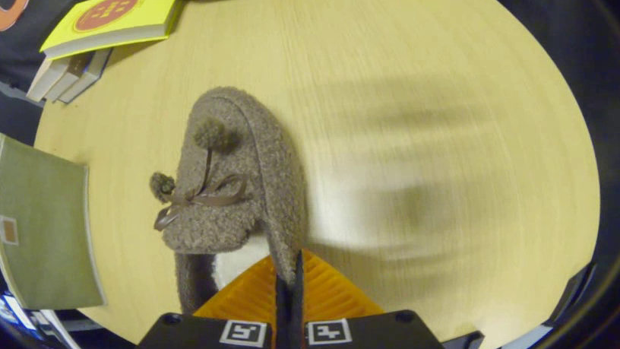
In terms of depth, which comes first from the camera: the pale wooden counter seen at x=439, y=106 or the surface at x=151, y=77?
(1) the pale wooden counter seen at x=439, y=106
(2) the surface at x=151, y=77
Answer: (1)
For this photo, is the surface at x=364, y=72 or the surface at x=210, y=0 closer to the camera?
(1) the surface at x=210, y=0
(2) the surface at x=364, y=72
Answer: (2)
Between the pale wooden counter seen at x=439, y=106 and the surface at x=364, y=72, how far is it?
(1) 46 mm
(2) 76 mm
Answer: (2)
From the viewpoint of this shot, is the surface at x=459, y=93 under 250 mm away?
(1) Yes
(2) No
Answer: (1)
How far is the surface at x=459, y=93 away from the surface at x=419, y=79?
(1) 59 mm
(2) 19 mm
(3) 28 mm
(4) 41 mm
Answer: (4)
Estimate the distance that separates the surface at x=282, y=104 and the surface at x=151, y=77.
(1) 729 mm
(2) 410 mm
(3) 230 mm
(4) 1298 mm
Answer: (3)
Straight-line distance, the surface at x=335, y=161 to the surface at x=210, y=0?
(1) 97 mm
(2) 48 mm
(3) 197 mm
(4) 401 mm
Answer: (4)
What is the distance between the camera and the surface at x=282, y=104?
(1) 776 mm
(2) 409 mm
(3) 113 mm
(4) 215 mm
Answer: (4)
